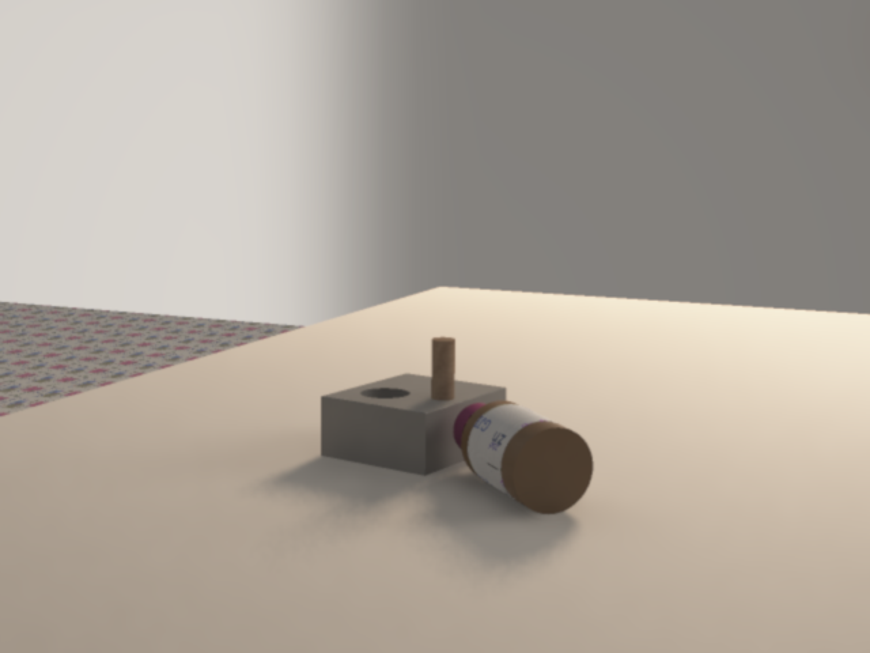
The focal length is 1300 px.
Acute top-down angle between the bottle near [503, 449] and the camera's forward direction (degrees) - 22°
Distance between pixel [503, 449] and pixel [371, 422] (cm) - 10.9 centimeters
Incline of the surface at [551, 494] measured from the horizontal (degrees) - 90°
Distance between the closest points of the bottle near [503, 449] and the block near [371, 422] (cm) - 0.5 centimeters
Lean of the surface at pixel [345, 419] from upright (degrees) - 0°
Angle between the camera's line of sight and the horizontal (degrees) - 9°
